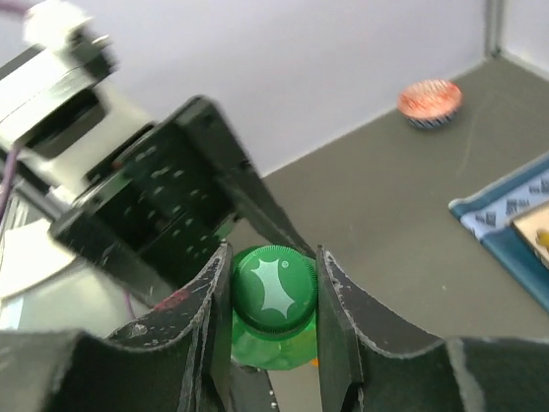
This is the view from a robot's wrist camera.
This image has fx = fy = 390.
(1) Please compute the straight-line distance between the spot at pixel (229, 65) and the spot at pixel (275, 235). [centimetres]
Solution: 56.8 cm
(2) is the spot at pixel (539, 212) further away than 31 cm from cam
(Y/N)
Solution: Y
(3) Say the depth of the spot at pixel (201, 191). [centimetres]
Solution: 23.6 cm
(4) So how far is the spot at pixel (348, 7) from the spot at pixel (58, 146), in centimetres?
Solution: 67.4 cm
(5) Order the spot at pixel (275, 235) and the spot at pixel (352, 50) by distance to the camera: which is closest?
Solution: The spot at pixel (275, 235)
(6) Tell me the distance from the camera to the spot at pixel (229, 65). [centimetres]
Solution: 71.6 cm
